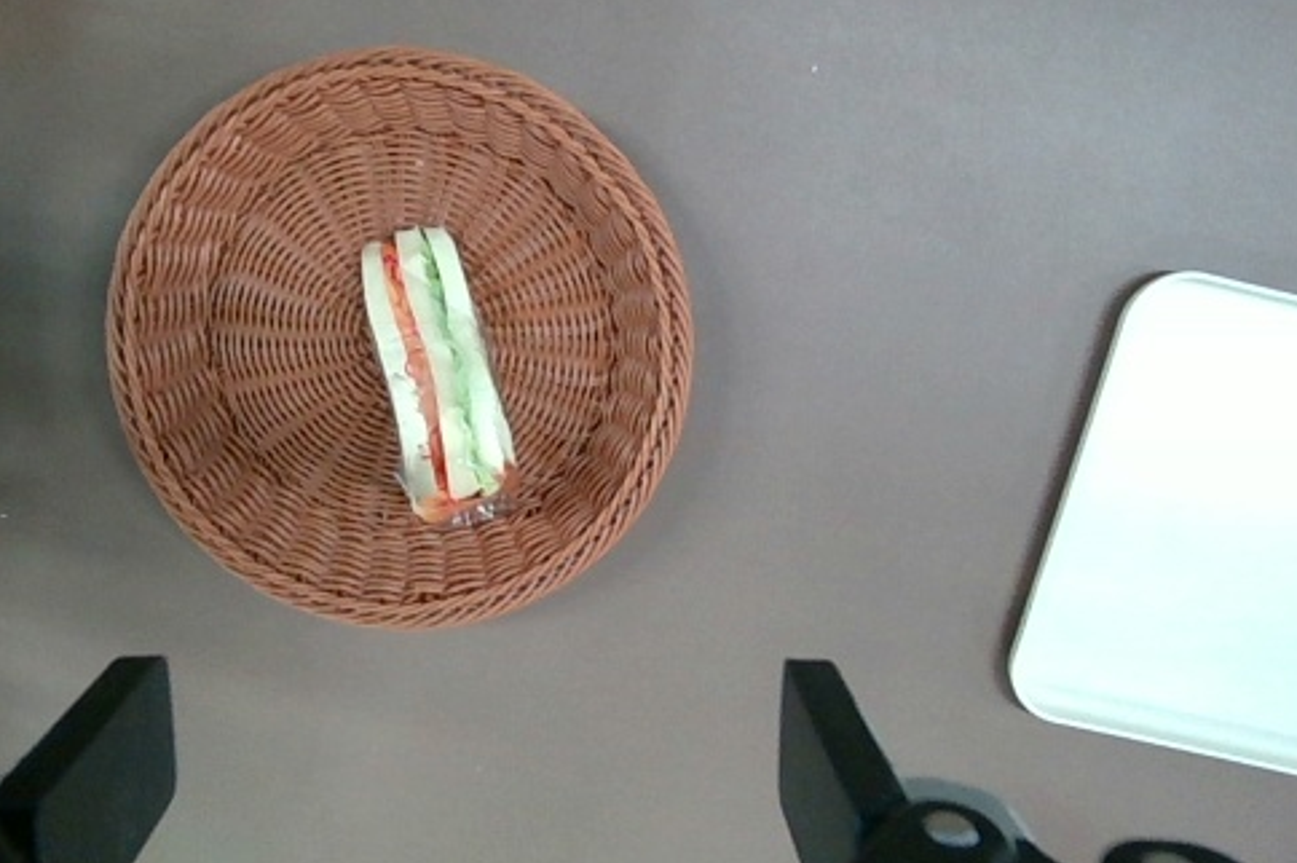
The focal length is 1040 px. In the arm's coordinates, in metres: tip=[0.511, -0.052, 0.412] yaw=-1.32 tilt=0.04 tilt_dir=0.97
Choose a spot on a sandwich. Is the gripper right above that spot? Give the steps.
Sandwich: at (438, 368)
Going straight down, the gripper lands at: (555, 339)
Offset right in the picture ~ -0.055 m
Offset up in the picture ~ -0.006 m
Picture right, in the arm's axes = (cos(yaw), sin(yaw)) = (cos(-1.32), sin(-1.32)) = (0.248, -0.969)
Picture up, in the arm's axes = (-sin(yaw), cos(yaw)) = (0.969, 0.248)
Move = offset right * picture right + offset up * picture up = -0.055 * (0.248, -0.969) + (-0.006) * (0.969, 0.248) = (-0.019, 0.052) m
Target = tip + move = (0.511, -0.052) + (-0.019, 0.052) = (0.492, 0.000) m
Distance to move = sqrt((-0.019)**2 + 0.052**2) = 0.055 m
Lined up (within 0.02 m)? 0.055 >= 0.02, so no
